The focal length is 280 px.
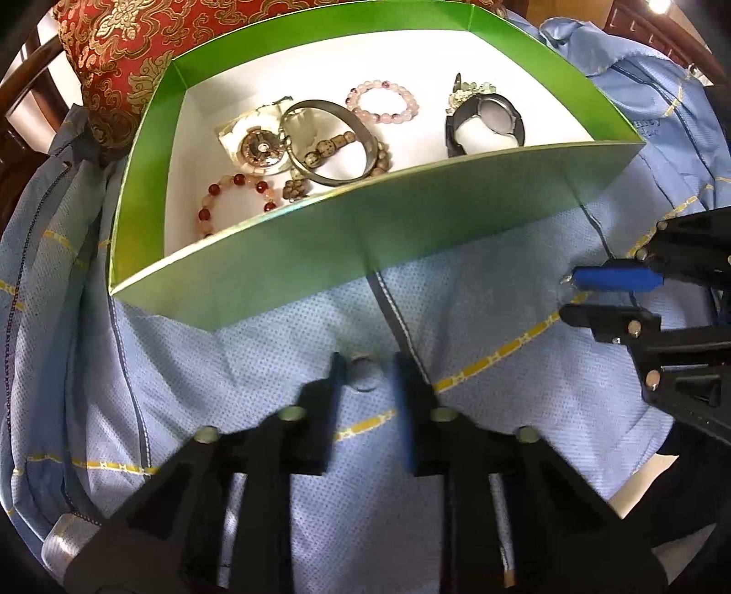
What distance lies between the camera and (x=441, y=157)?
0.534 ft

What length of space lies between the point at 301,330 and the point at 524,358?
114mm

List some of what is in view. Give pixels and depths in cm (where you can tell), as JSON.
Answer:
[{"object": "bangle", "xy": [329, 142]}, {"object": "pink bracelet", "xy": [384, 103]}, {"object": "green box", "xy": [365, 229], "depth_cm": 9.5}, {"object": "black watch", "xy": [488, 119], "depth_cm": 16.4}, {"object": "blue cloth", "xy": [228, 366], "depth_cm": 12.7}, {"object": "plain ring", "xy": [363, 375]}]

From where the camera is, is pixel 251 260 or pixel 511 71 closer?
pixel 251 260

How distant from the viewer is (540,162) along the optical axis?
8.6 centimetres

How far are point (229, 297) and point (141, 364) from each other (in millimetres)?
84

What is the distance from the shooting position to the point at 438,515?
0.322ft

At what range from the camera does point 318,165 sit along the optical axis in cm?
16.3

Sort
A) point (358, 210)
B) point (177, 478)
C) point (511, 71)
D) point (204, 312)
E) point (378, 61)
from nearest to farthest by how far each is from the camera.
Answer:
point (177, 478)
point (358, 210)
point (204, 312)
point (511, 71)
point (378, 61)

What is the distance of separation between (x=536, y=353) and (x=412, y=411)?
0.09 metres

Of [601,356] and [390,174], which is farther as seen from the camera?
[601,356]

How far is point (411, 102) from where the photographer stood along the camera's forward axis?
0.576 feet

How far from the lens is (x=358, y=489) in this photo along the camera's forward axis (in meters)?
0.11

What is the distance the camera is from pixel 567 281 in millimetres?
136

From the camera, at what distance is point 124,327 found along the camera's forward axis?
12.3cm

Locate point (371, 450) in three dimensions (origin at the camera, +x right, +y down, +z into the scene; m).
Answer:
(0.003, 0.072, 0.113)

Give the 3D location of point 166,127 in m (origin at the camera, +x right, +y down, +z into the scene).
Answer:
(-0.124, -0.102, 0.120)

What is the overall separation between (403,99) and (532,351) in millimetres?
199
